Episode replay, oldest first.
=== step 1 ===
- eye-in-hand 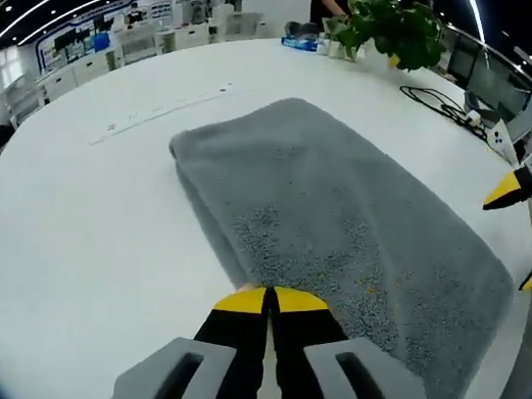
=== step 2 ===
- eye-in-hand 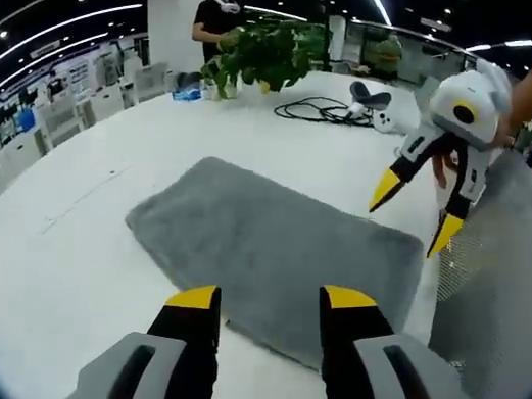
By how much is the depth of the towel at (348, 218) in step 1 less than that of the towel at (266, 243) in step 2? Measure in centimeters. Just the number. 10.4
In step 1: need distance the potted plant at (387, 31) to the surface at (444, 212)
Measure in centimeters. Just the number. 55.4
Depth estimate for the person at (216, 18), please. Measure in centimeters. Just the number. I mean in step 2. 110.2
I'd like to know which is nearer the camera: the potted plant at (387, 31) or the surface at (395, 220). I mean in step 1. surface at (395, 220)
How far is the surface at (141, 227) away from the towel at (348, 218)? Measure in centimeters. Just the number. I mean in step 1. 16.4
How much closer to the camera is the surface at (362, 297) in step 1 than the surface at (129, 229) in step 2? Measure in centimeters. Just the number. 15.7
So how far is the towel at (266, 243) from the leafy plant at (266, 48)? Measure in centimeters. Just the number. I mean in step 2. 57.3
